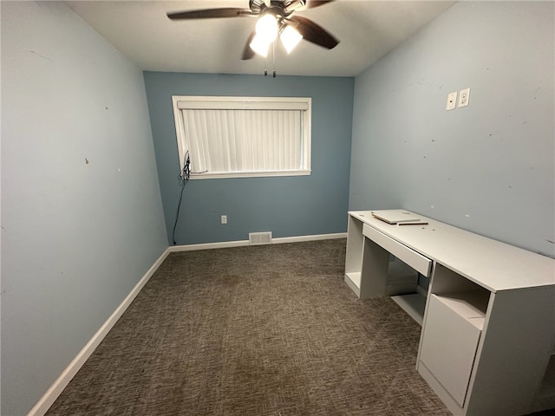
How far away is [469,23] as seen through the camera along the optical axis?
1436 mm

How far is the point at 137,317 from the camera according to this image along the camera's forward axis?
71.9 inches

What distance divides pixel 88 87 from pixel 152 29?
68 cm

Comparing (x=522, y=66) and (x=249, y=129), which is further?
(x=249, y=129)

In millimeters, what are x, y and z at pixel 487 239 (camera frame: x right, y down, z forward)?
(1361, 205, 1383)

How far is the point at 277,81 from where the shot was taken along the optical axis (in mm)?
2789

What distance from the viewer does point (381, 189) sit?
252 centimetres

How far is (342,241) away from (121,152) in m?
2.98

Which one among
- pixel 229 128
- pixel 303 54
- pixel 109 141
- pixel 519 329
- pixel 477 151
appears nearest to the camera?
pixel 519 329

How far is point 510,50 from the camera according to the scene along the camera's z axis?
1233mm

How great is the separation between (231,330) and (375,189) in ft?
7.20

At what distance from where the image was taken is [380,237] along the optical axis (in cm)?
162

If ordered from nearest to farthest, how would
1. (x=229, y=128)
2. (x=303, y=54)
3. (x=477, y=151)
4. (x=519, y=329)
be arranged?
(x=519, y=329) → (x=477, y=151) → (x=303, y=54) → (x=229, y=128)

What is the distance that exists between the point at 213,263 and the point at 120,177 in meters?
1.40

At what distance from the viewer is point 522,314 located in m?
0.91

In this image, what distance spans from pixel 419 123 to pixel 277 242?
2.26 metres

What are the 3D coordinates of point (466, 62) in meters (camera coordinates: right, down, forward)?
(1.30, -1.00, 1.48)

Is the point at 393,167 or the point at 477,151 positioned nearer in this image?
the point at 477,151

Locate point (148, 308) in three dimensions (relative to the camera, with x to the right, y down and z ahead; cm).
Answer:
(-116, 91, 193)

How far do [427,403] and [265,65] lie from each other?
3115 millimetres

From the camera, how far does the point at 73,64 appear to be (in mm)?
1470

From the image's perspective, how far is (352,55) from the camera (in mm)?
2271
